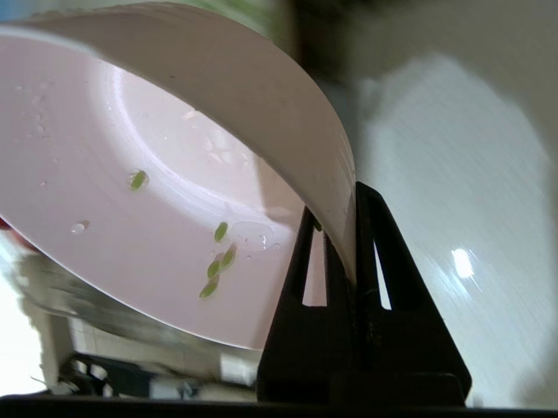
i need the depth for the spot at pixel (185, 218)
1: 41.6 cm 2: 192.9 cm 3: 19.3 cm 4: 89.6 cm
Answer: 3
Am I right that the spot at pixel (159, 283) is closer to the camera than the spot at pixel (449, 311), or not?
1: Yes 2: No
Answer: 1
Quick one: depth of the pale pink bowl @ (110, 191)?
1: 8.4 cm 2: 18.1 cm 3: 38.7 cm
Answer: 2
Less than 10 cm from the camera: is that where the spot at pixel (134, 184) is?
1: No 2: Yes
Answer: 1
